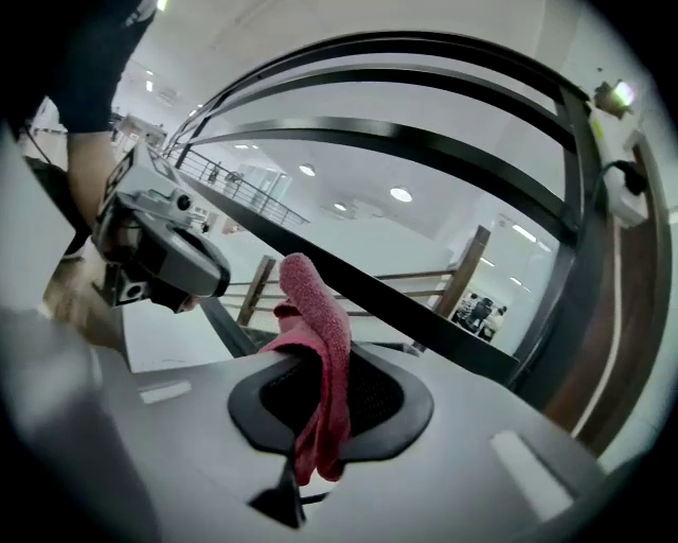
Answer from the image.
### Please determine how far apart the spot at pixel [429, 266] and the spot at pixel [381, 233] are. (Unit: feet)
1.8 feet.

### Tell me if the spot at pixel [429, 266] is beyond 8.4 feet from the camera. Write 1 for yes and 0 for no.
0

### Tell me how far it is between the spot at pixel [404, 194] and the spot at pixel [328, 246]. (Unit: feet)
8.0 feet.

